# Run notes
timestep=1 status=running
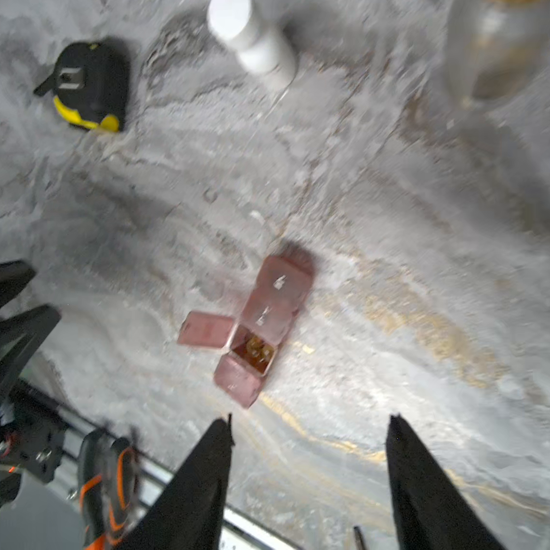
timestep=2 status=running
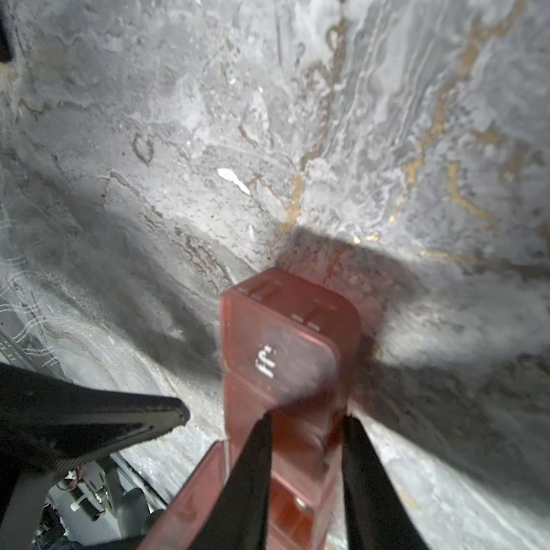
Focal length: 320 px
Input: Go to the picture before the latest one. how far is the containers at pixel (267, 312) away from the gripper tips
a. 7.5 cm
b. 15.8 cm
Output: b.
